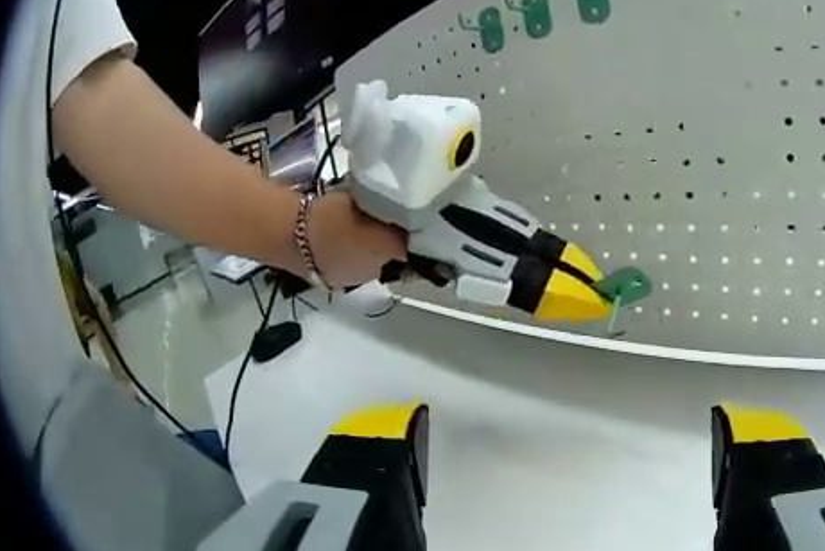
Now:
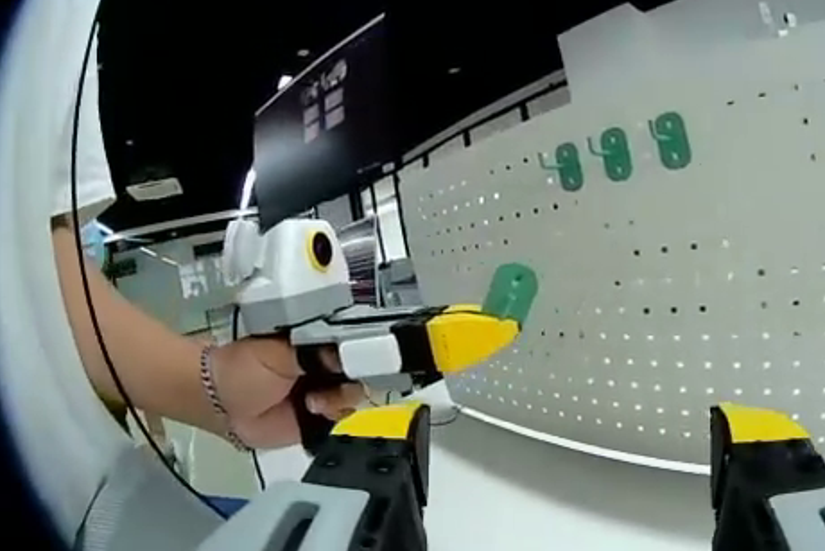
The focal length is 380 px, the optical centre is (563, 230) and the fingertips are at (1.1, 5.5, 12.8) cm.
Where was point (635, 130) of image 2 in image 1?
out of view
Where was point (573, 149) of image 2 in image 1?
[495, 13]
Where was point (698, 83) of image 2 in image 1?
out of view
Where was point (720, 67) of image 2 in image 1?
out of view
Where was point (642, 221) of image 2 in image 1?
[564, 83]
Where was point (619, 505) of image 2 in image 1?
[570, 390]
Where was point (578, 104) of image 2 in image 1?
out of view
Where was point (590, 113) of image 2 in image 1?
out of view
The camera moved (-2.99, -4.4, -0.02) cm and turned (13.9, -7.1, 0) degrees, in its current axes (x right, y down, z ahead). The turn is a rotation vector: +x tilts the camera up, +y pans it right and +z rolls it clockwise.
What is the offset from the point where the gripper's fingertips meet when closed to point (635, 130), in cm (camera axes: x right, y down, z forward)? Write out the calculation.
Same point in image 1: out of view, so can't triangulate
Estimated depth ≈ 30.2 cm
Right of the camera ≈ 6.0 cm
Down from the camera ≈ -8.3 cm
From the fingertips = (right, down, depth) - fingertips = (6.0, -8.3, 30.2) - (1.1, 5.5, 12.8) = (4.9, -13.8, 17.4) cm
Is that point where the fingertips would close? no
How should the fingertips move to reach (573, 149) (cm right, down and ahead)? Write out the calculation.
Same point in image 1: (495, 13)
Lens distortion: too large to triangulate
Estimated depth ≈ 34.2 cm
Right of the camera = (x - centre x) × depth / focal length = (573 - 563) × 34.2 / 380 = 0.9 cm
Down from the camera = (y - centre y) × depth / focal length = (149 - 230) × 34.2 / 380 = -7.3 cm
From the fingertips = (right, down, depth) - fingertips = (0.9, -7.3, 34.2) - (1.1, 5.5, 12.8) = (-0.2, -12.8, 21.4) cm
Is that point where the fingertips would close? no
